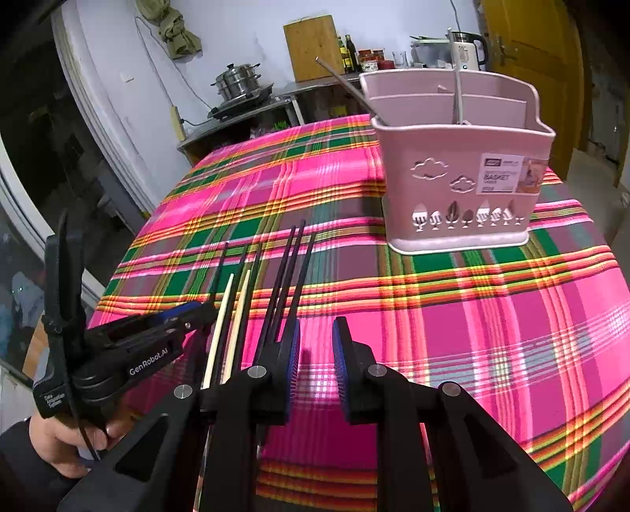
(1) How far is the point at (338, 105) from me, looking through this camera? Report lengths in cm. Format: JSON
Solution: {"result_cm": 125}
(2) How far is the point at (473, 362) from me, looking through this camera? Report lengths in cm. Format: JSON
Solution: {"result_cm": 13}
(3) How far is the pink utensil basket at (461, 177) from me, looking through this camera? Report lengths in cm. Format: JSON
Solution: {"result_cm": 14}
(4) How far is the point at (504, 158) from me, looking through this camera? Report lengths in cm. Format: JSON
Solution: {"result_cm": 12}
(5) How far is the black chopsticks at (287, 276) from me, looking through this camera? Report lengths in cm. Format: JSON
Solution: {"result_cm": 22}
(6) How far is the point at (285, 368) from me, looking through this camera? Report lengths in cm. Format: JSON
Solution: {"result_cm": 8}
